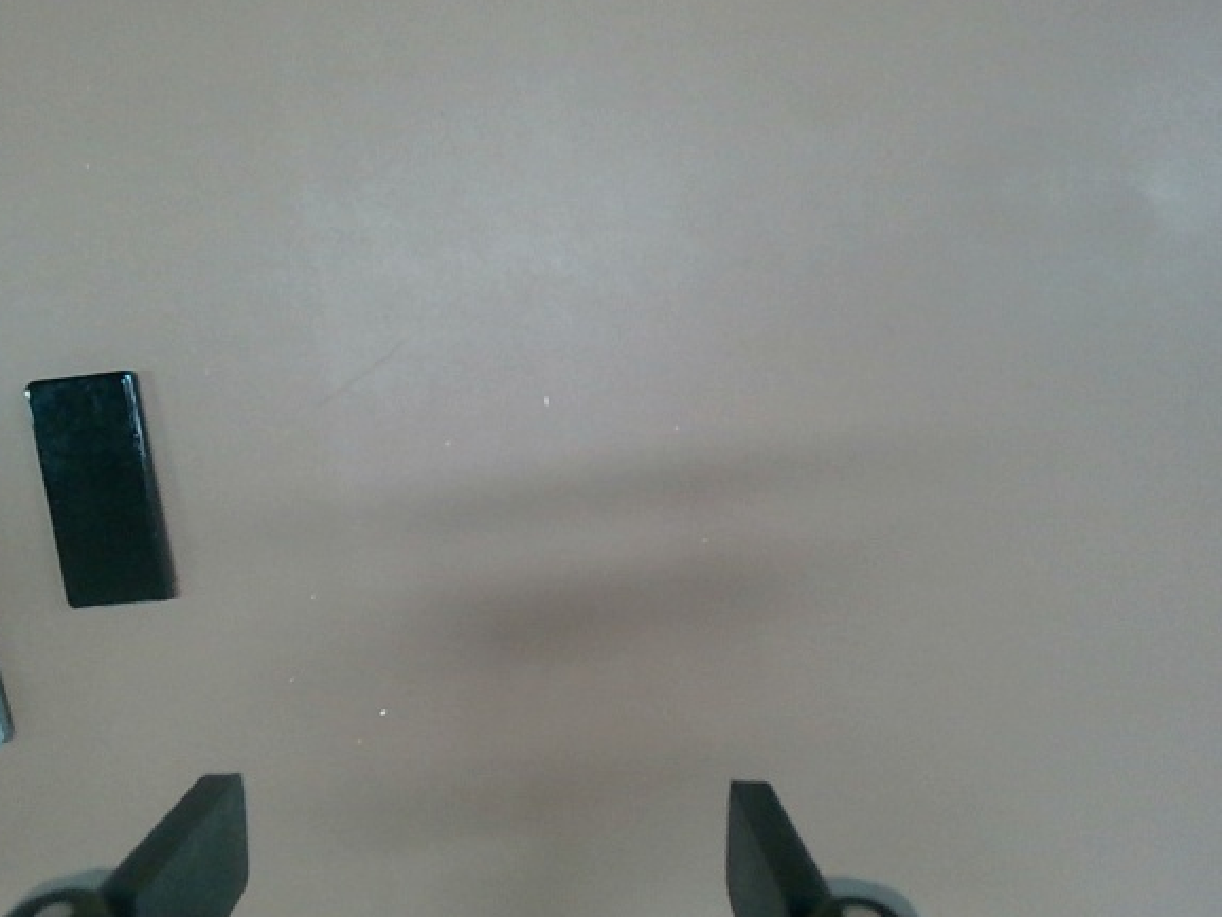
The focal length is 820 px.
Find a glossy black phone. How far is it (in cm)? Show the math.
Position in the image: (104, 502)
Opposite edges: (79, 377), (123, 601)
Span in the image = √((123 - 79)² + (601 - 377)²) = 228 px
Actual span ≈ 15.6 cm
Depth = focal length · actual span / span in the image = 820 · 15.6 / 228 = 56.1 cm
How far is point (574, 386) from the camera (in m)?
0.550
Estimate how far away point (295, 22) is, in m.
0.510
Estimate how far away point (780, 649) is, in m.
0.584
